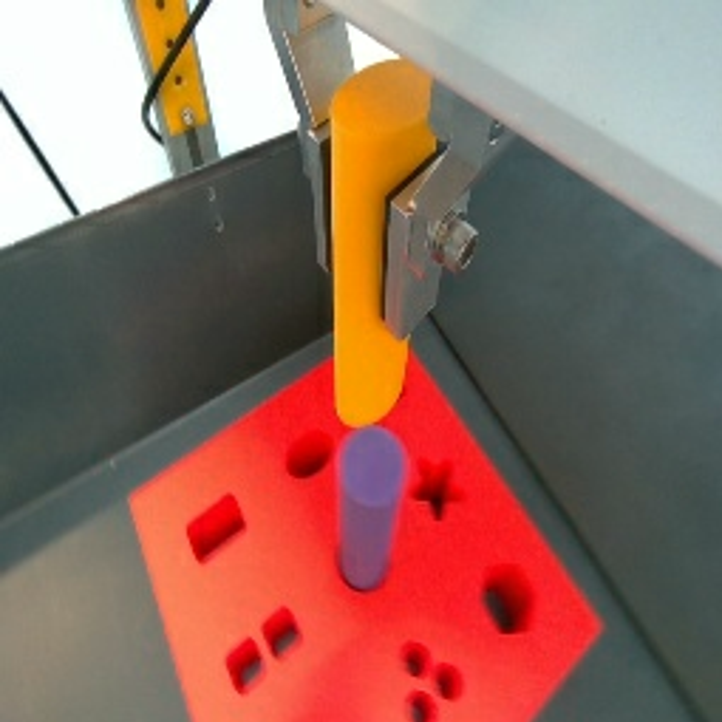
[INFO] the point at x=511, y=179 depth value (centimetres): 40.6
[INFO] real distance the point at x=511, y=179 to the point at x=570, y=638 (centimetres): 28.6
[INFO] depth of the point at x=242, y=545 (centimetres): 29.5
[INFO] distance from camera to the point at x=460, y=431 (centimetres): 34.0
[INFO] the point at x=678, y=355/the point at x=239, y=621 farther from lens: point at x=678, y=355
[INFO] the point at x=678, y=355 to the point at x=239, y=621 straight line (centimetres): 33.3
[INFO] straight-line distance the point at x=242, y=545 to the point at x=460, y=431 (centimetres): 17.1
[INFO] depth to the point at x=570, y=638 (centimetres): 27.6
